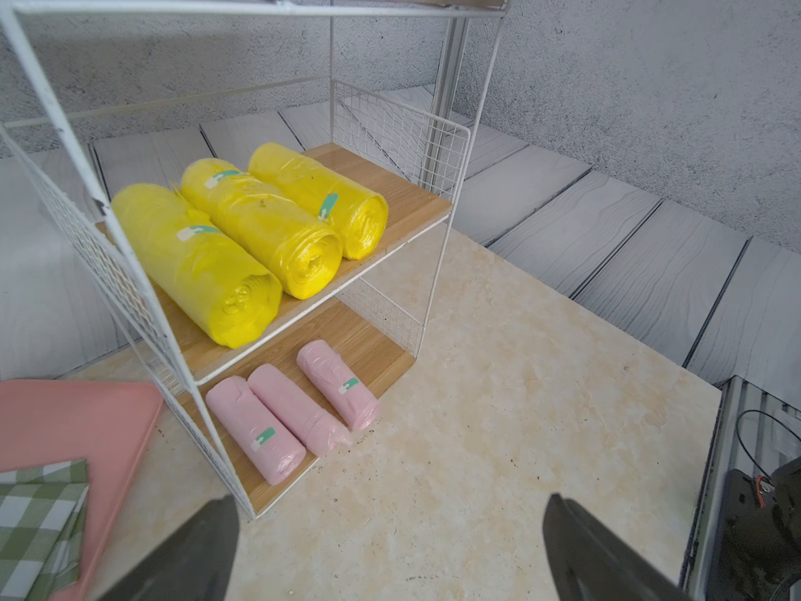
To line the gripper up with the small teal label seen at x=331, y=197 in its own frame, it must move 5 centimeters up.
Relative to the jaws, the side-to-side position of the floor yellow roll seen at x=217, y=282 is 9 centimeters to the left.
Aligning the fingers with the floor yellow roll seen at x=217, y=282, as seen in the wrist camera, takes a vertical move of 2 centimeters up.
For the fingers to line up with the small teal label seen at x=331, y=197, the hand should shift 4 centimeters to the left.
The distance between the lens and the floor yellow roll seen at x=217, y=282 is 19 centimeters.
